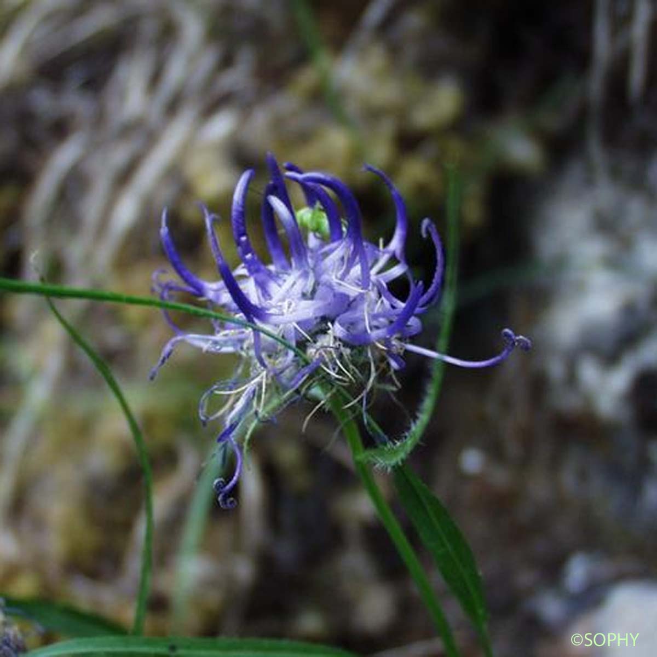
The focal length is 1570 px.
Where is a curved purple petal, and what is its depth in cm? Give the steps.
Pixel: (478, 364)
Edges: (404, 348), (531, 345)
Apparent size = √((531 − 404)² + (348 − 345)²) = 127 px
True size ≈ 1.1 cm
Depth = focal length × true size ÷ apparent size = 1570 × 1.1 ÷ 127 = 13.6 cm
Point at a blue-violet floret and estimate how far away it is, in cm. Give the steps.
Pixel: (306, 301)
Edges: (151, 375), (436, 230)
Apparent size = √((436 − 151)² + (375 − 230)²) = 320 px
True size ≈ 2.9 cm
Depth = focal length × true size ÷ apparent size = 1570 × 2.9 ÷ 320 = 14.2 cm
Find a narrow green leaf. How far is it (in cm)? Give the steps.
Pixel: (140, 457)
Edges: (46, 297), (143, 630)
Apparent size = √((143 − 46)² + (630 − 297)²) = 347 px
True size ≈ 3.3 cm
Depth = focal length × true size ÷ apparent size = 1570 × 3.3 ÷ 347 = 14.9 cm
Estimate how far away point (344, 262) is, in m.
0.14
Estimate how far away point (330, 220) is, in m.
0.14
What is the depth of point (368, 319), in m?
0.14
